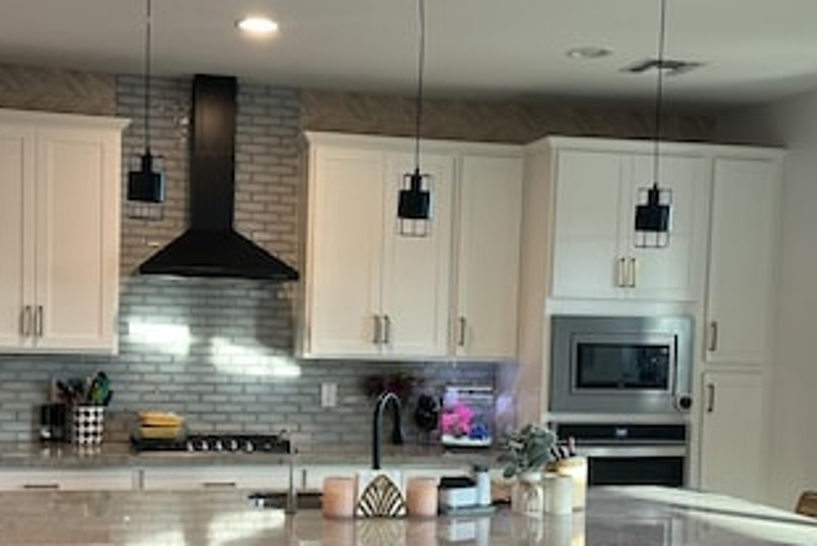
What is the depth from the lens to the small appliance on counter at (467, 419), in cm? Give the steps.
Edge pixels: (467, 385), (467, 447)
True span parallel to the image plane ≈ 32.8 cm
Span in the image = 447 - 385 = 62 px
Focal length ≈ 1160 px
Distance = focal length × true span / span in the image = 1160 × 32.8 / 62 = 613.7 cm
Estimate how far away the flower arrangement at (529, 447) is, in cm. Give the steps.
Edge pixels: (498, 455), (570, 455)
True span parallel to the image plane ≈ 24.1 cm
Span in the image = 570 - 498 = 72 px
Distance = focal length × true span / span in the image = 1160 × 24.1 / 72 = 388.3 cm
